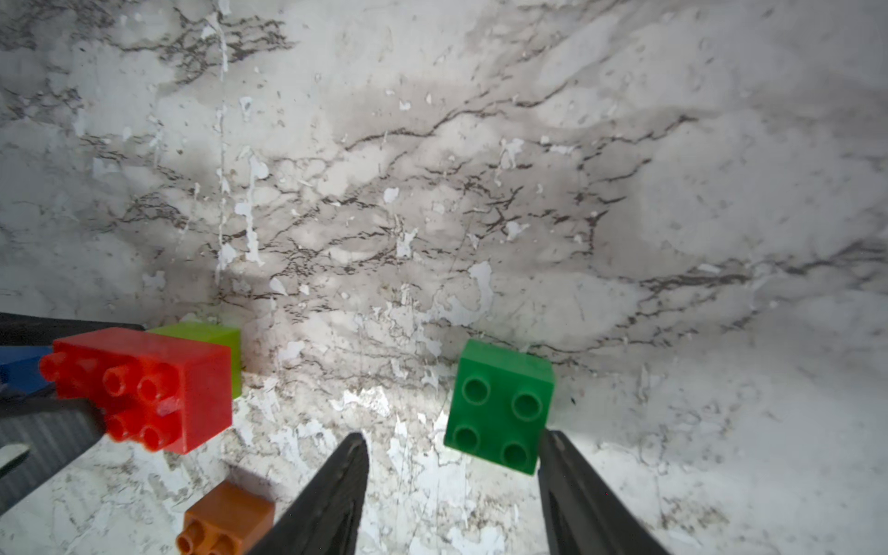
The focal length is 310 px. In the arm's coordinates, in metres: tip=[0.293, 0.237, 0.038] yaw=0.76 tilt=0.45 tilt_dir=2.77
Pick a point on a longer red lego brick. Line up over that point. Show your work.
Longer red lego brick: at (155, 380)
Where the gripper would land: (451, 444)
Error right in the image ≈ -0.095 m
Error up in the image ≈ 0.017 m
Image right, in the arm's axes = (cos(yaw), sin(yaw)) = (cos(0.76), sin(0.76)) = (0.725, 0.689)
Image up, in the arm's axes = (-sin(yaw), cos(yaw)) = (-0.689, 0.725)
Move = error right × image right + error up × image up = -0.095 × (0.725, 0.689) + 0.017 × (-0.689, 0.725) = (-0.081, -0.053) m
Target = tip + move = (0.293, 0.237) + (-0.081, -0.053) = (0.212, 0.184) m
Distance to move = √((-0.081)² + (-0.053)²) = 0.097 m
Already lined up (within 0.02 m)? 0.097 ≥ 0.02, so no
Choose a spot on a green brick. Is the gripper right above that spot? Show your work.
Green brick: at (504, 390)
Where the gripper would land: (451, 444)
Error right in the image ≈ 0.017 m
Error up in the image ≈ 0.017 m
Image right, in the arm's axes = (cos(yaw), sin(yaw)) = (cos(0.76), sin(0.76)) = (0.725, 0.689)
Image up, in the arm's axes = (-sin(yaw), cos(yaw)) = (-0.689, 0.725)
Move = error right × image right + error up × image up = 0.017 × (0.725, 0.689) + 0.017 × (-0.689, 0.725) = (0.001, 0.024) m
Target = tip + move = (0.293, 0.237) + (0.001, 0.024) = (0.294, 0.261) m
Distance to move = √(0.001² + 0.024²) = 0.024 m
Lined up (within 0.02 m)? 0.024 ≥ 0.02, so no
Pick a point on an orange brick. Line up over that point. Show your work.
Orange brick: at (229, 519)
Where the gripper would land: (451, 444)
Error right in the image ≈ -0.104 m
Error up in the image ≈ -0.054 m
Image right, in the arm's axes = (cos(yaw), sin(yaw)) = (cos(0.76), sin(0.76)) = (0.725, 0.689)
Image up, in the arm's axes = (-sin(yaw), cos(yaw)) = (-0.689, 0.725)
Move = error right × image right + error up × image up = -0.104 × (0.725, 0.689) + (-0.054) × (-0.689, 0.725) = (-0.038, -0.111) m
Target = tip + move = (0.293, 0.237) + (-0.038, -0.111) = (0.255, 0.126) m
Distance to move = √((-0.038)² + (-0.111)²) = 0.117 m
Already lined up (within 0.02 m)? 0.117 ≥ 0.02, so no
